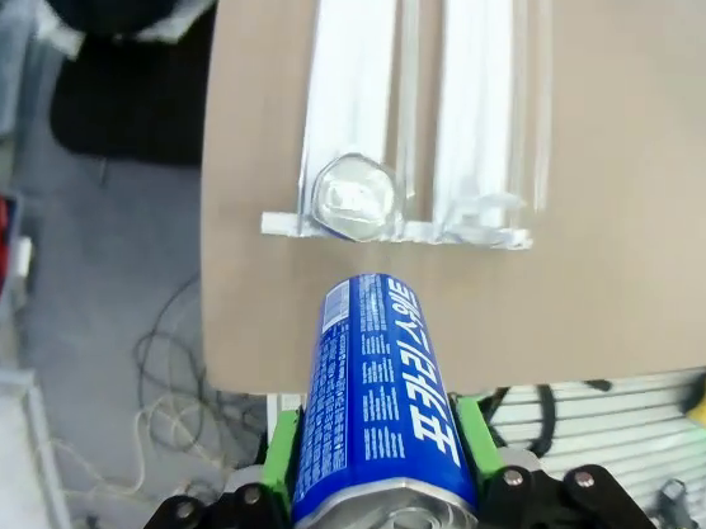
Prompt: For this image, determine the depth of the blue can @ x=376, y=355. Measure in centimeters. A rough figure will do.
Response: 15

Prompt: Estimate depth: the surface at x=221, y=385. Measure in centimeters. A rough figure will do.
Response: 42

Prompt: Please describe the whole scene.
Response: A gripper with green pads holds a blue printed can in the foreground, near the edge of a tan tabletop. On the table is a white and transparent rack with two lanes, and a round, silvery object rests at the near end of the left lane. Beyond the table's edges, a grey floor with tangled cables, a black object resembling a seat and a white slatted surface are visible.

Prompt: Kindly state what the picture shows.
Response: The picture shows a gripper holding a blue can near a tan table on which a white and clear two-lane rack is placed.

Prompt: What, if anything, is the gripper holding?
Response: The gripper is holding a blue can with white printed text between its green-padded fingers.

